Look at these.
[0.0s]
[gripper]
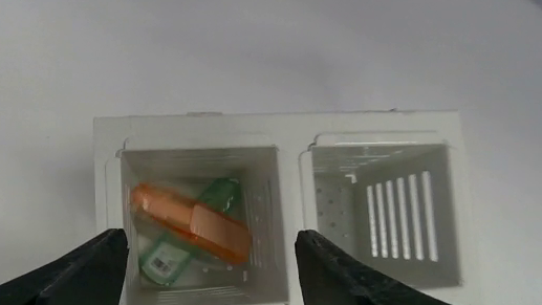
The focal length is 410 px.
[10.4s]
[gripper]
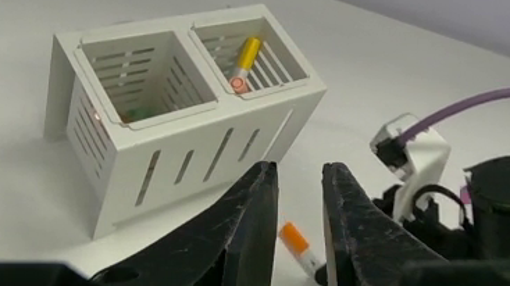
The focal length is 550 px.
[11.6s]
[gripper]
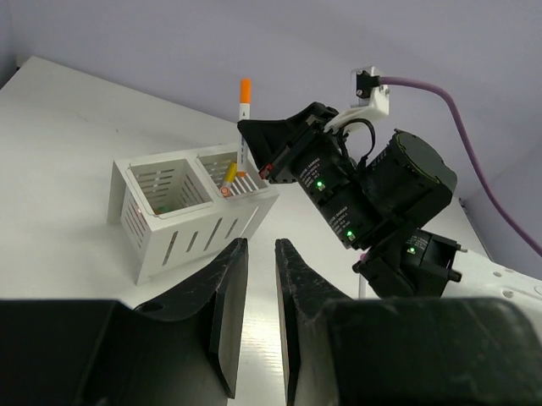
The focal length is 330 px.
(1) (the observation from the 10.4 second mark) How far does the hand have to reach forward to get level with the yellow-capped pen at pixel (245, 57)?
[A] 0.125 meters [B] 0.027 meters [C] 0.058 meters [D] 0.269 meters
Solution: D
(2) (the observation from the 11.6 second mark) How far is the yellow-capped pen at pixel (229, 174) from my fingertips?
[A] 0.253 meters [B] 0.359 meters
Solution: B
